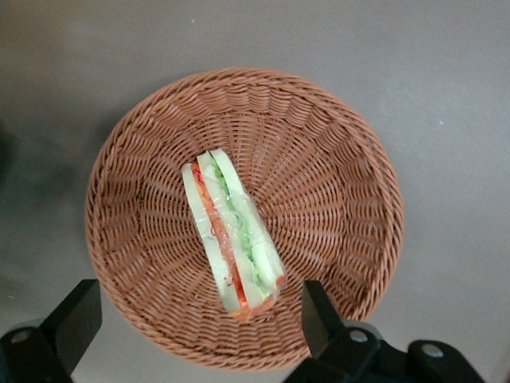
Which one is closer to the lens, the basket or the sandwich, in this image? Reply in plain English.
Looks like the sandwich.
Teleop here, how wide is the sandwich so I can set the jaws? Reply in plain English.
Something like 5.1 cm.
